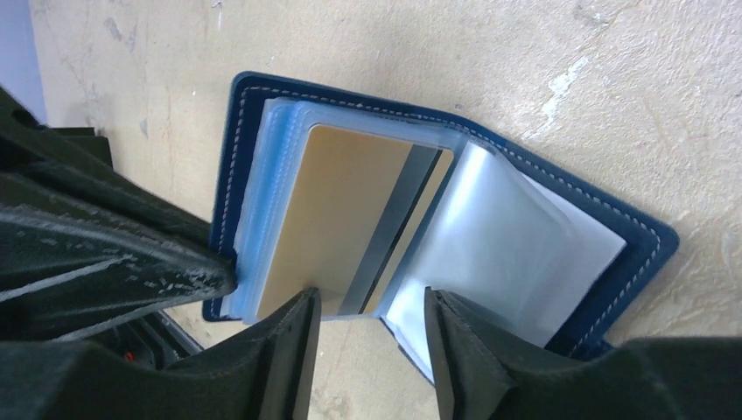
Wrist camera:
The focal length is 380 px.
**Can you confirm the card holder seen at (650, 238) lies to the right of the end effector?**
Yes

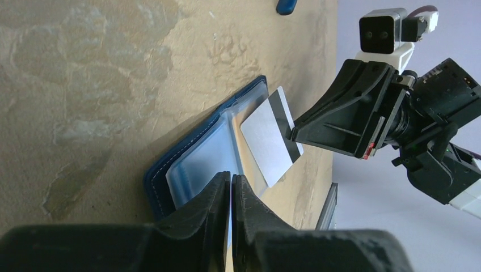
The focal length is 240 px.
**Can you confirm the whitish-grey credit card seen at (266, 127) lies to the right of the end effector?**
Yes

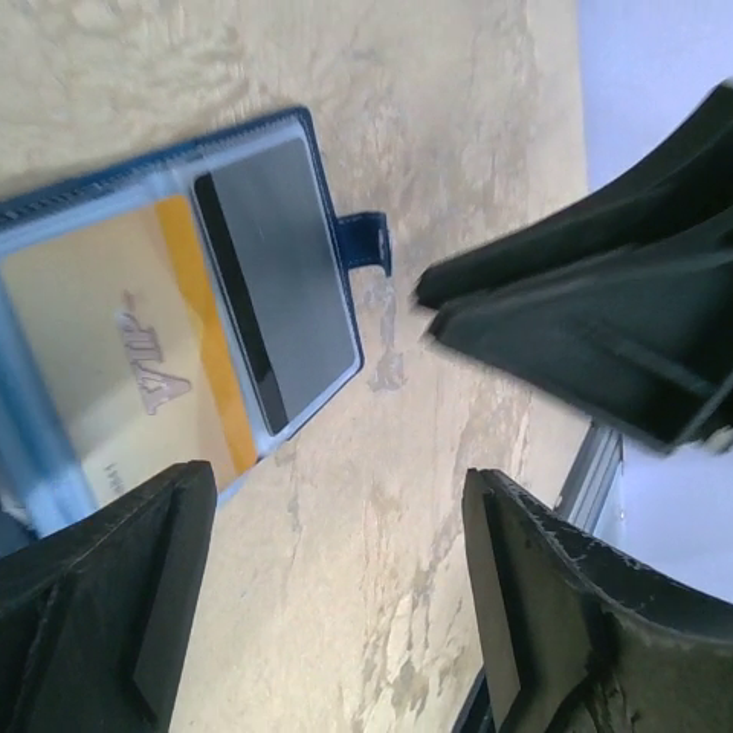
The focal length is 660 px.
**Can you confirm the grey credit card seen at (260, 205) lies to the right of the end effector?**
No

